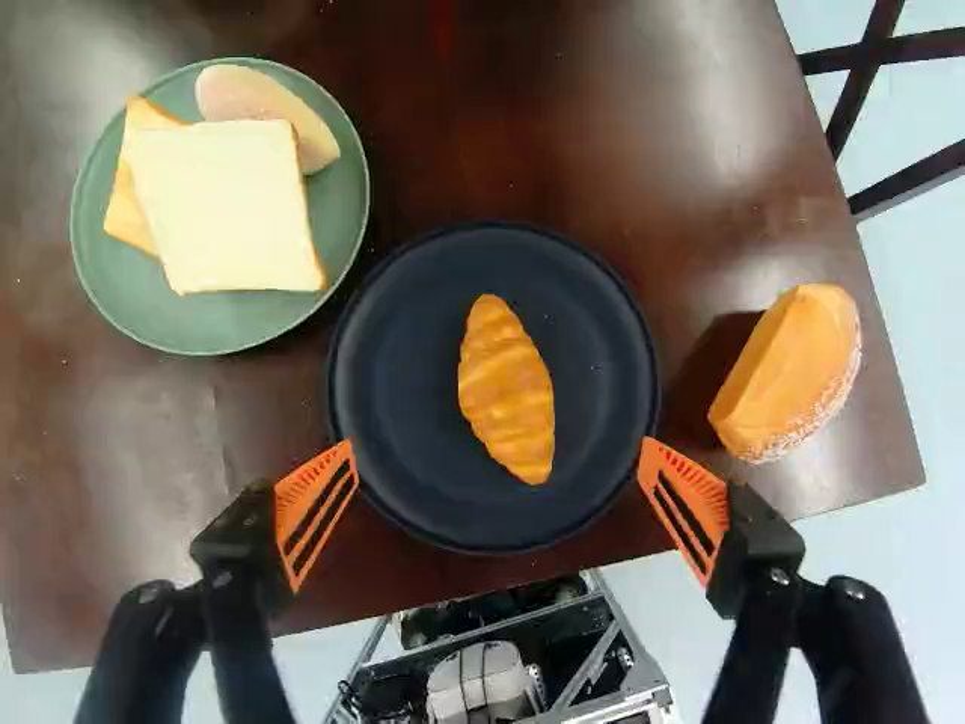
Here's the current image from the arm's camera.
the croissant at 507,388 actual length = 122 mm
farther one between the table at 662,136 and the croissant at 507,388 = the table
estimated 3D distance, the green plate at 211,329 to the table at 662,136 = 415 mm
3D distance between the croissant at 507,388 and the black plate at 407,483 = 112 mm
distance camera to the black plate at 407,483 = 280 mm
